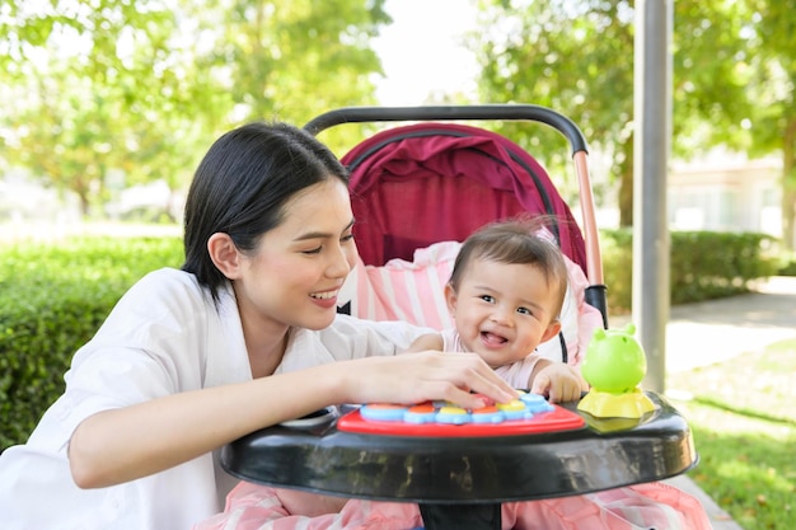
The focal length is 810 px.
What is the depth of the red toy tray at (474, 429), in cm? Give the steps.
Endpoints: (336, 426), (584, 420)
Physical span ~ 36.8 cm
Apparent span = sqrt((584 - 336)**2 + (426 - 420)**2) = 248 px
Depth = focal length * physical span / apparent span = 810 * 36.8 / 248 = 120.2 cm
